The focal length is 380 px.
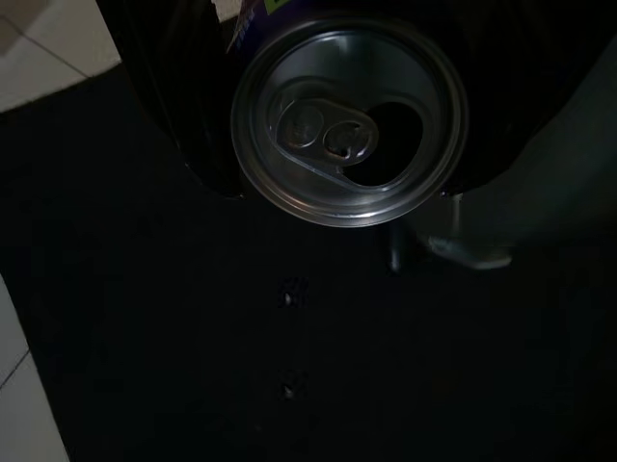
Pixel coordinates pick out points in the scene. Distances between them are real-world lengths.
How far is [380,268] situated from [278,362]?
0.689 feet

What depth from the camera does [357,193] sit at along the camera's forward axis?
0.306 ft

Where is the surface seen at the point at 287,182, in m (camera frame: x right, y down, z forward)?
(-0.005, -0.013, 0.091)

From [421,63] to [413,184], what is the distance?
0.091 ft

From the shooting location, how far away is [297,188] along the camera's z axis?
0.302ft

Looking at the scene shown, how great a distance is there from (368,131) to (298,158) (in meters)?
0.017

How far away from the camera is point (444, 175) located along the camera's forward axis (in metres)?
0.088

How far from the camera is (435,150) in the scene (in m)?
0.086

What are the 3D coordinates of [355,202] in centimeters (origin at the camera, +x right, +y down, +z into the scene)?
(1.1, -0.9, 9.5)

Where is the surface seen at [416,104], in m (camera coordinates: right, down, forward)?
(0.022, -0.027, 0.078)

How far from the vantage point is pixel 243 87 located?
76 mm

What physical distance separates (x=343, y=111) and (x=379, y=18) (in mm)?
17

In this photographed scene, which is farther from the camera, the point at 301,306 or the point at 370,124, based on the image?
the point at 301,306

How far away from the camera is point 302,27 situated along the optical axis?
0.068 metres

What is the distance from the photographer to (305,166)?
0.086 meters

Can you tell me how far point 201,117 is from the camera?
0.235 feet

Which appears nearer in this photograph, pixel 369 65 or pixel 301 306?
pixel 369 65

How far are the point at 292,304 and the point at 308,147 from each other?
1.714ft

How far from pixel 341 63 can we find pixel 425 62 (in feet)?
0.052

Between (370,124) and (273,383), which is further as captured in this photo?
(273,383)

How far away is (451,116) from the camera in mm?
80
